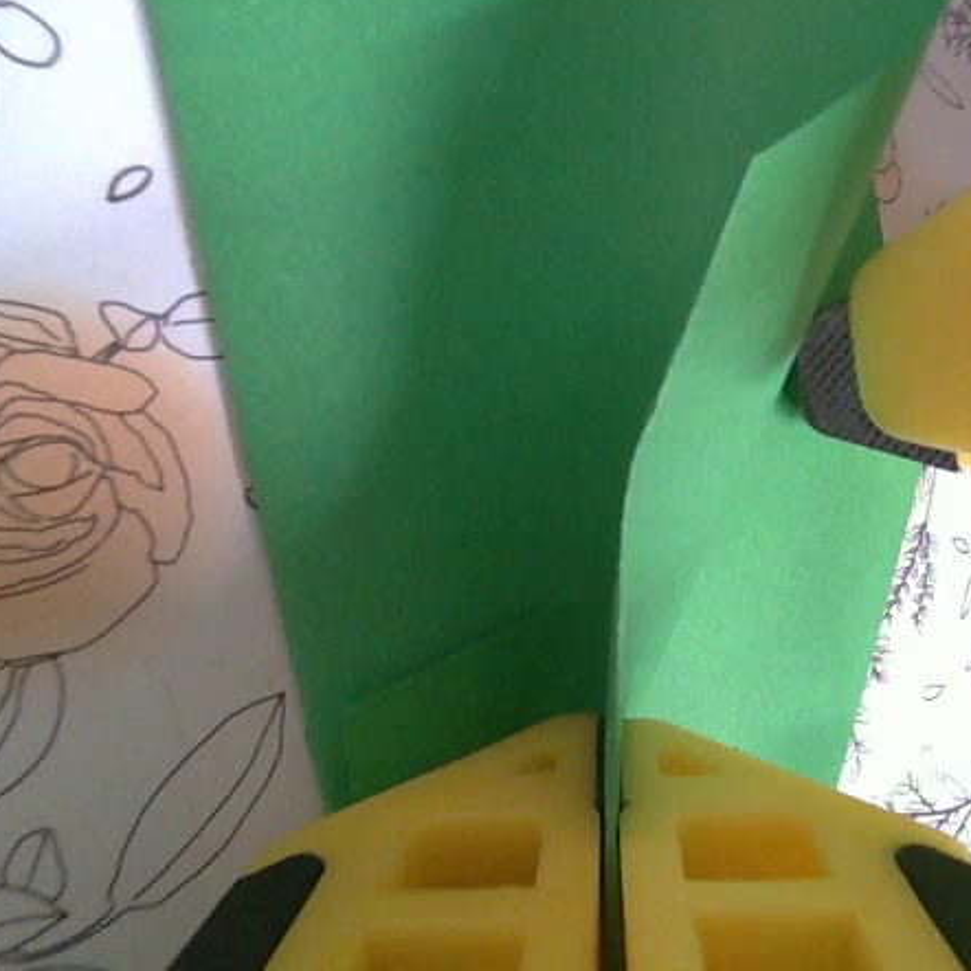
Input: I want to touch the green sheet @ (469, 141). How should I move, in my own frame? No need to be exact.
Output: 1 cm left, 6 cm up, 3 cm forward
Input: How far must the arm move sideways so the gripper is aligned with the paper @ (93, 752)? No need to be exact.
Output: 4 cm left
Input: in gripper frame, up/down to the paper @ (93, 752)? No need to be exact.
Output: 2 cm up
